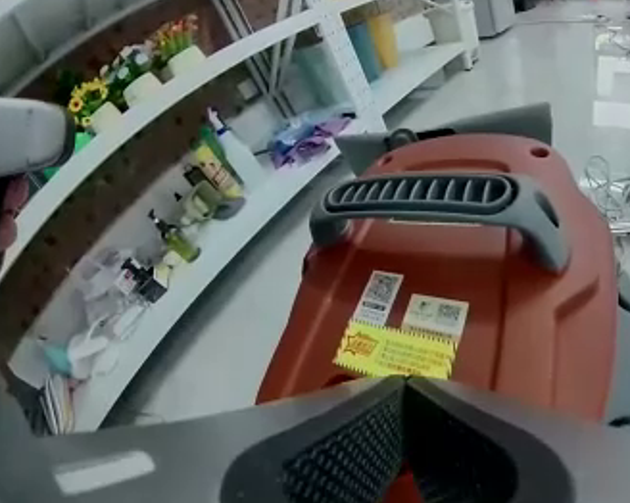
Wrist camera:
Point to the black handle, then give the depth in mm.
column 442, row 204, 112 millimetres
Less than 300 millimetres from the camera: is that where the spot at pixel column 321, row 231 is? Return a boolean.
true
